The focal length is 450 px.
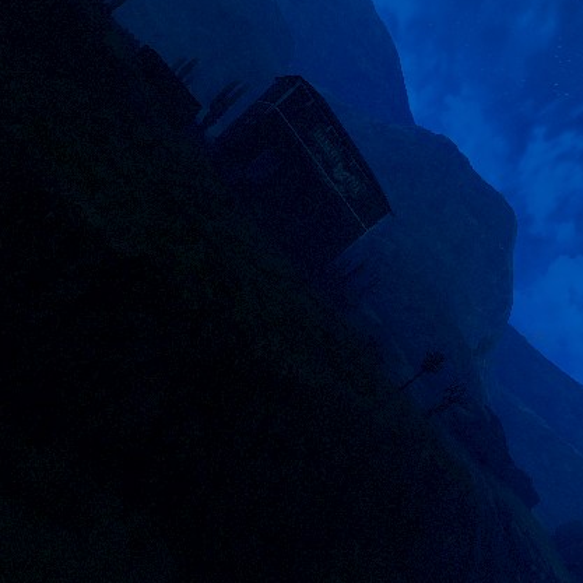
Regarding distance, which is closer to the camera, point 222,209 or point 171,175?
point 171,175

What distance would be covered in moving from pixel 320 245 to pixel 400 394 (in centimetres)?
1227

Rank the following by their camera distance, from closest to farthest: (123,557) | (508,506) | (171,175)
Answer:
(123,557) < (171,175) < (508,506)

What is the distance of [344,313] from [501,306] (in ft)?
151

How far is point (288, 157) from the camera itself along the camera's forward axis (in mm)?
29364

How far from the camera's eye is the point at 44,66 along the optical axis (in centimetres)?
1776

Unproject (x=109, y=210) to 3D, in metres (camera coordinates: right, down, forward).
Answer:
(-5.49, -2.40, 15.09)

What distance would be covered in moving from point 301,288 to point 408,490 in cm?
1110

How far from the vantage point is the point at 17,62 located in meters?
16.6

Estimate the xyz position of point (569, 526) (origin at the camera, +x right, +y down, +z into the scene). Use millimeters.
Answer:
(28057, 23575, 39525)

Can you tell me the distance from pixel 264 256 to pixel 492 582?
80.8ft

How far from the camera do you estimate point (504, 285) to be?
68492 mm

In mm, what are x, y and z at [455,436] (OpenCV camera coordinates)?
(13286, 11743, 33778)

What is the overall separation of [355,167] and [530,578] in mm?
30305

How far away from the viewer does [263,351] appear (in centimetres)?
1643

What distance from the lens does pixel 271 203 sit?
30.2 m

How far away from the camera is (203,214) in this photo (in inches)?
793

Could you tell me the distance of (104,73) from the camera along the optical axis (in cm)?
2009

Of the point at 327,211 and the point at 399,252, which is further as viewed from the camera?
the point at 399,252

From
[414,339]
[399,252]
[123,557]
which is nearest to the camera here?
[123,557]

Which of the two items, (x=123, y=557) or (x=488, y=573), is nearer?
(x=123, y=557)

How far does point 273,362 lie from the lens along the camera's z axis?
16489mm

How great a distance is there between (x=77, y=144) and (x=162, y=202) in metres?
2.91
